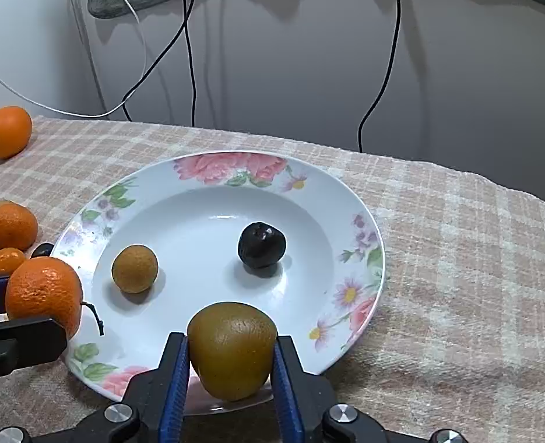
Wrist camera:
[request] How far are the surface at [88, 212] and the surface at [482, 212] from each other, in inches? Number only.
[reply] 11.2
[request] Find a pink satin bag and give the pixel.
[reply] pink satin bag not found
